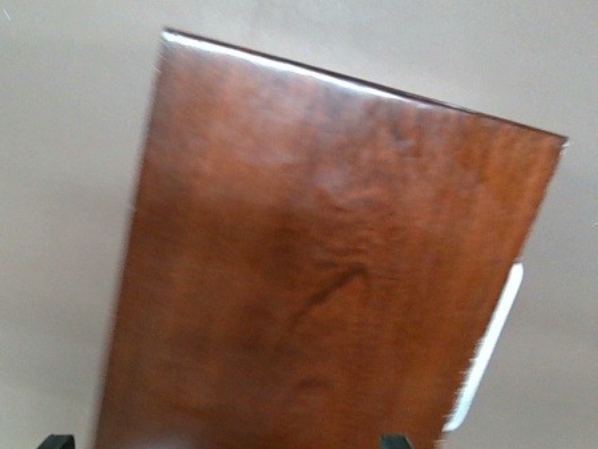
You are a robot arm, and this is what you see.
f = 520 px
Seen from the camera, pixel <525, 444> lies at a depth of six hundred thirty millimetres.
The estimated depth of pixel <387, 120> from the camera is three hundred twenty-five millimetres.
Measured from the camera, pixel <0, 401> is five hundred eighty-four millimetres away.
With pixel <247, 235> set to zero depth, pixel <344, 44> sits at one hundred seventy-nine millimetres.
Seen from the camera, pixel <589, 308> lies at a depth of five hundred ninety-two millimetres.
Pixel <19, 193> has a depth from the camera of five hundred twenty-nine millimetres.
